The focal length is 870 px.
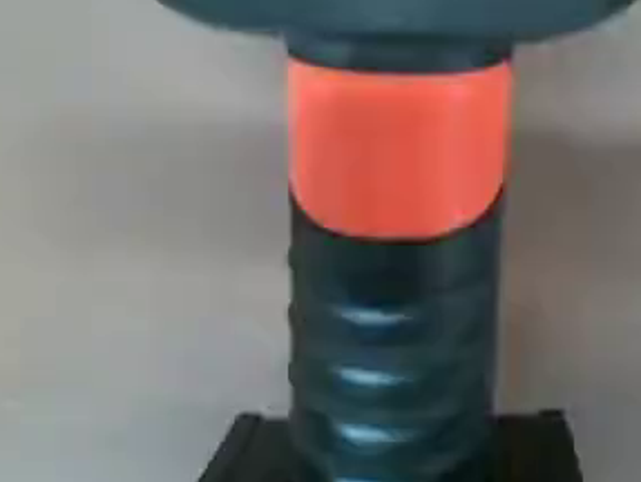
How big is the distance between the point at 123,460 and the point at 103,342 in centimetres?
3.0

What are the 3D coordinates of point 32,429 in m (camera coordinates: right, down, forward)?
(-0.068, 0.045, 0.225)

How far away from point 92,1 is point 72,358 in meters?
0.084

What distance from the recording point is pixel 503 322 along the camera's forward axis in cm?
19.6

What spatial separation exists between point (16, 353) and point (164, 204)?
0.053m

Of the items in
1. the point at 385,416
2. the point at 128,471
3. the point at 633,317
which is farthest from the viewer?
the point at 128,471

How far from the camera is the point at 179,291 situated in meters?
0.209

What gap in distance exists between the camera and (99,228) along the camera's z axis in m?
0.209

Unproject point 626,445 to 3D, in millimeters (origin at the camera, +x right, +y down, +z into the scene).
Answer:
(72, 48, 198)

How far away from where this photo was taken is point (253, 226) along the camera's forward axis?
20.2 centimetres

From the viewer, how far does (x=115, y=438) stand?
22.2cm

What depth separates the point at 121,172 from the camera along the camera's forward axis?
0.205 m

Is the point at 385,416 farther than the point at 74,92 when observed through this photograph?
No

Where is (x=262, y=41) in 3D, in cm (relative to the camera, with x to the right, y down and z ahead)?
(-1.2, -4.4, 19.1)

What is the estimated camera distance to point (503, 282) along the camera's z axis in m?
0.194

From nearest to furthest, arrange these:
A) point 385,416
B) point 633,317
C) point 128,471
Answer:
point 385,416 < point 633,317 < point 128,471

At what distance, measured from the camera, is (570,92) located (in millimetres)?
181

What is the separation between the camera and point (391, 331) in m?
0.103

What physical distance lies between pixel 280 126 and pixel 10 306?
0.079 m

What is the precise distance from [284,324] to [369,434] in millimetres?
99

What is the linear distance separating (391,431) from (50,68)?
5.22 inches
